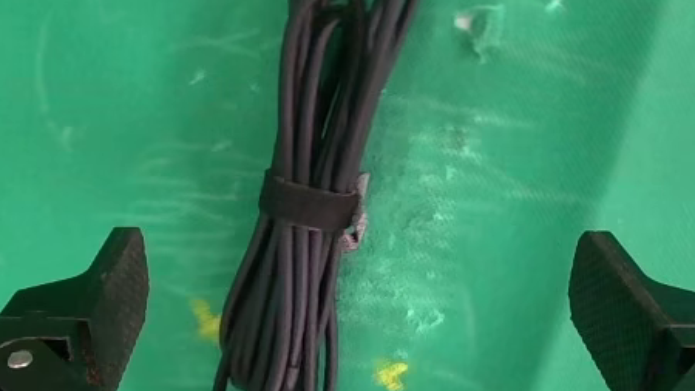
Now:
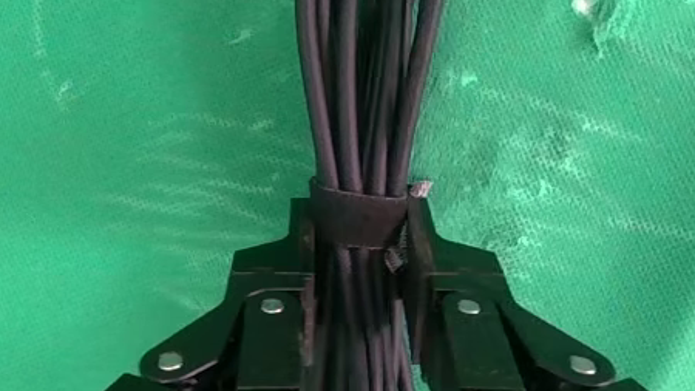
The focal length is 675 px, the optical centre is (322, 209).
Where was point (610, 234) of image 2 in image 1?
[508, 203]
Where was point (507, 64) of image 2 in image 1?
[408, 76]
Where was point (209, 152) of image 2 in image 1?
[183, 170]
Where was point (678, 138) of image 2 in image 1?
[553, 120]
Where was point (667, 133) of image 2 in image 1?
[544, 117]
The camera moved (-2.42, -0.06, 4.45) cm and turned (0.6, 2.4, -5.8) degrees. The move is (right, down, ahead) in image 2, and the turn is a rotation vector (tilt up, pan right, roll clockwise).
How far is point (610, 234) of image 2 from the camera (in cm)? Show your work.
In image 1: (508, 203)
Lens distortion: small
Without the rotation = (508, 203) rotated by (-0.6, -2.4, 5.8) degrees = (477, 227)
Parallax in x = 477 - 610 = -133 px
Pixels from centre = 477 - 322 = 155 px
Depth = (focal length × move right - pixels from centre × move ahead) / parallax = (675 × (-2.42) - 155 × 4.45) / (-133) = (-1633.5 - 689.75) / (-133) = -2323.25 / (-133) = 17.5 cm
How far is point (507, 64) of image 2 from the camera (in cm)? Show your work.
In image 1: (408, 76)
Lens distortion: small
Without the rotation = (408, 76) rotated by (-0.6, -2.4, 5.8) degrees = (392, 92)
Parallax in x = 392 - 507 = -115 px
Pixels from centre = 392 - 322 = 70 px
Depth = (focal length × move right - pixels from centre × move ahead) / parallax = (675 × (-2.42) - 70 × 4.45) / (-115) = (-1633.5 - 311.5) / (-115) = -1945 / (-115) = 16.9 cm
